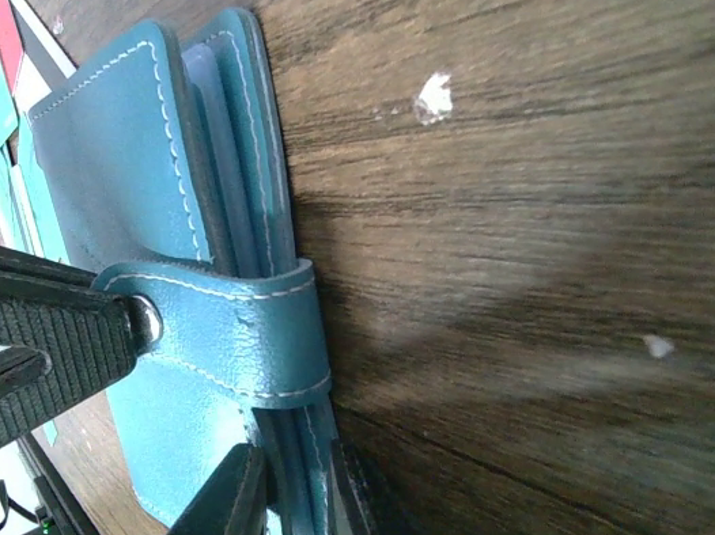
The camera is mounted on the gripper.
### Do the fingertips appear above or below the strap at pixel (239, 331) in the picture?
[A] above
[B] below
B

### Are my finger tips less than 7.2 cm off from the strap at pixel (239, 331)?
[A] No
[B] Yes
B

